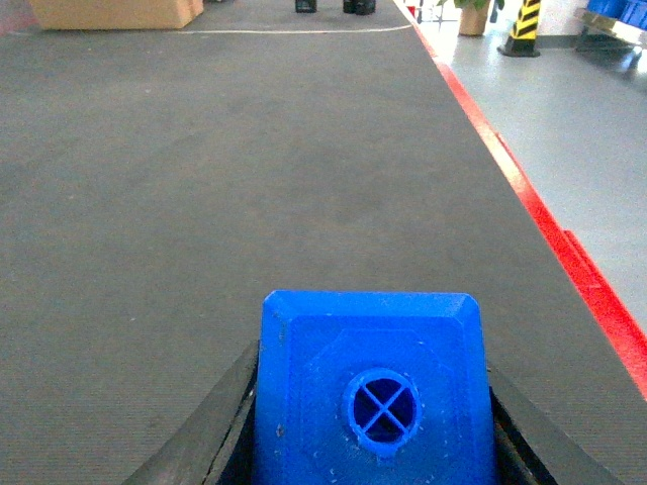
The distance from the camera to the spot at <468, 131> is 71.0 centimeters.
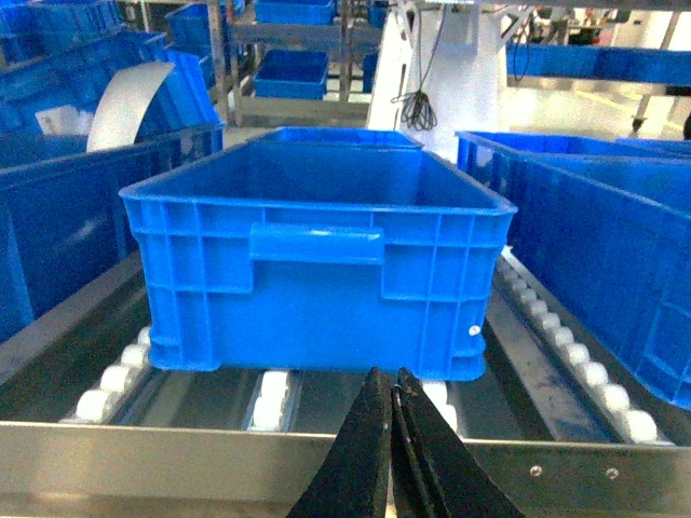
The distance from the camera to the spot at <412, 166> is 74.1 centimeters.
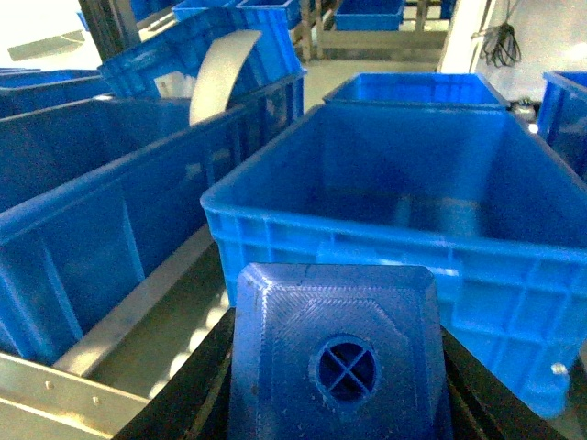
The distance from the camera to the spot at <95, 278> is 39.8 centimeters.
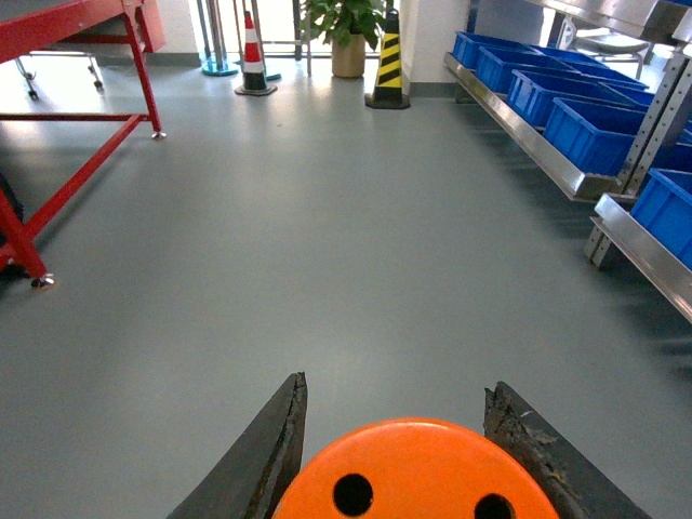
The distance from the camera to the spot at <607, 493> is 7.1 centimeters.
